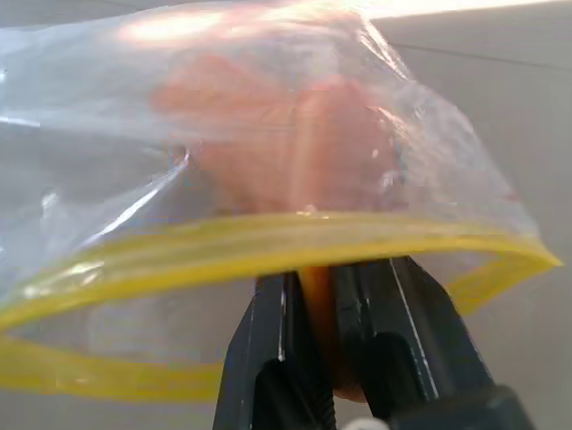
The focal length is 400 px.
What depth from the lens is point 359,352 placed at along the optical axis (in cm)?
6.1

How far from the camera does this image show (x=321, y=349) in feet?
0.229

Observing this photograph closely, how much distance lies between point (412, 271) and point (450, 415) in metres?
0.024

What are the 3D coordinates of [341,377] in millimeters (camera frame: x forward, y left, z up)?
(70, -10, -29)

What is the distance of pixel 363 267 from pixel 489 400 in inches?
1.06

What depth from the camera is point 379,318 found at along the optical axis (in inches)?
2.40

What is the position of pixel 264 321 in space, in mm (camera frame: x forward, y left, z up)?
(66, 3, -18)

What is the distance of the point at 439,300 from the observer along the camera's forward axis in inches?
2.49

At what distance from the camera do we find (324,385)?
0.069 m

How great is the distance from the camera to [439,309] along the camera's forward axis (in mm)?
62

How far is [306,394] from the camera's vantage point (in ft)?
0.209

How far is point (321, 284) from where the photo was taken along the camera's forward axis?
71 mm

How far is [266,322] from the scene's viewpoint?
0.216 feet

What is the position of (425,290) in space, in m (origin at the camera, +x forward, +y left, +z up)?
(0.065, -0.023, -0.012)
